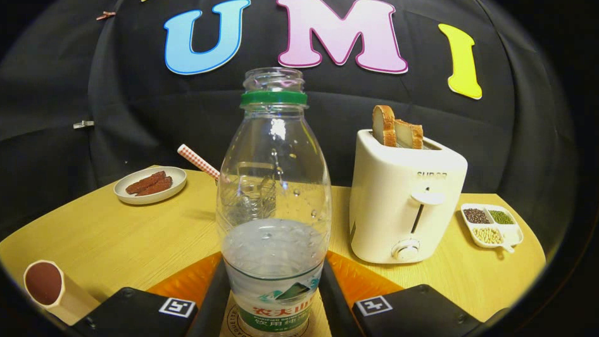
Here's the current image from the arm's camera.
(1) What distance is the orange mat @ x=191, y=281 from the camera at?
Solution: 8.7 centimeters.
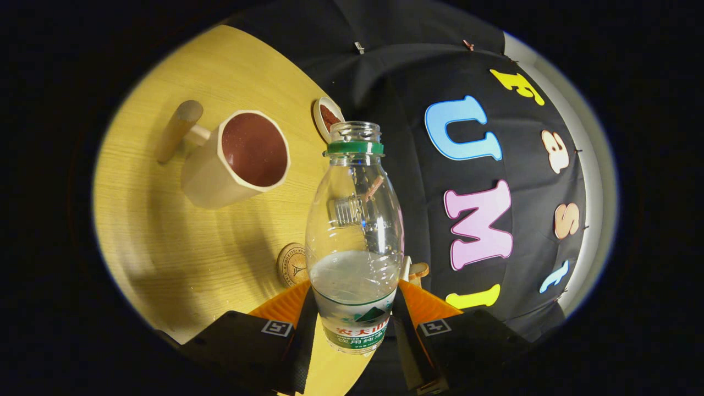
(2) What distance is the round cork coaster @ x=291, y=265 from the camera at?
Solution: 25.7 centimeters.
